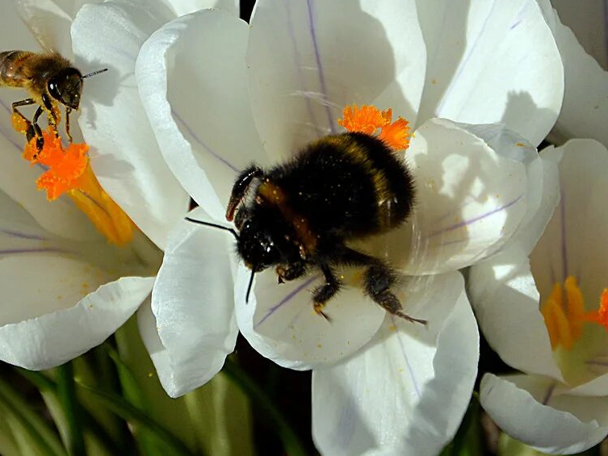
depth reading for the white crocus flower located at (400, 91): 23.4 centimeters
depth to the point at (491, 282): 22.2 centimeters
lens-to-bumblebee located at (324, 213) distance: 21.7 centimeters
